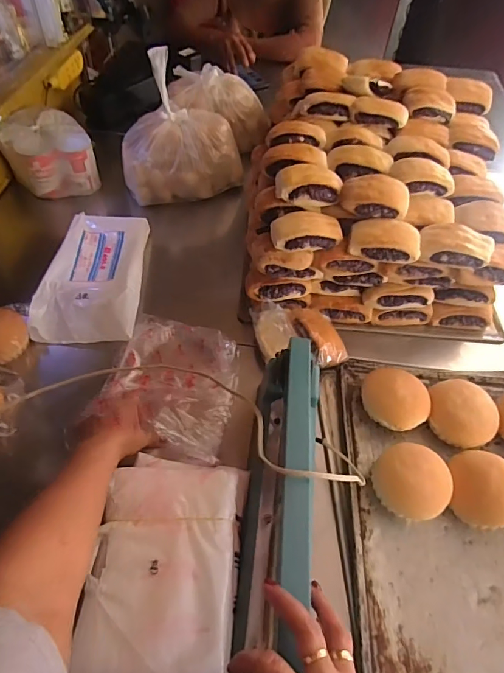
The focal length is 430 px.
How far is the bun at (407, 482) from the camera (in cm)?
53.8
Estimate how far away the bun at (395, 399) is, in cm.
60.1
